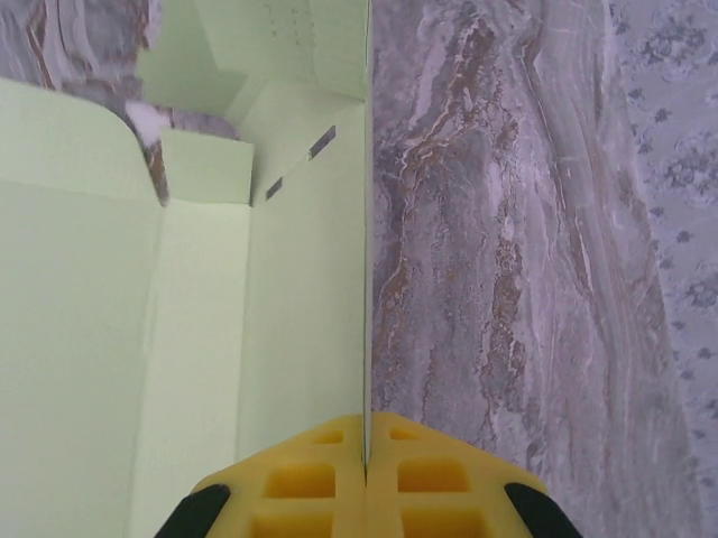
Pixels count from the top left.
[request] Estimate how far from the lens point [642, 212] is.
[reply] Depth: 40 cm.
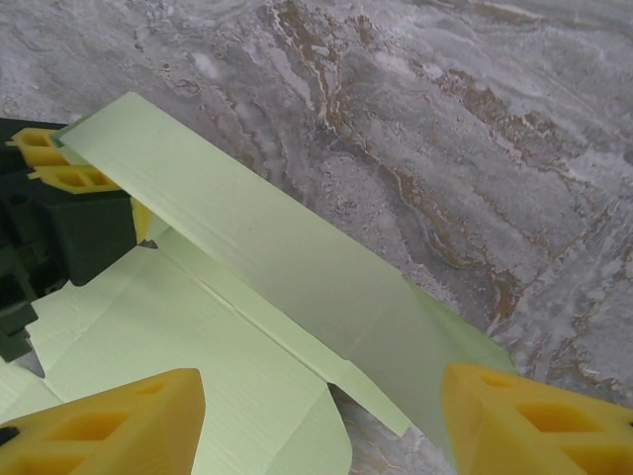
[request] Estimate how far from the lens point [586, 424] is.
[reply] Depth: 7 cm.
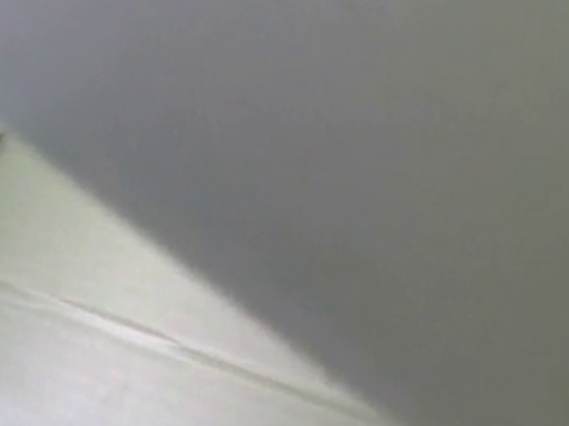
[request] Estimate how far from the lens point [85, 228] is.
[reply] Depth: 21 cm.
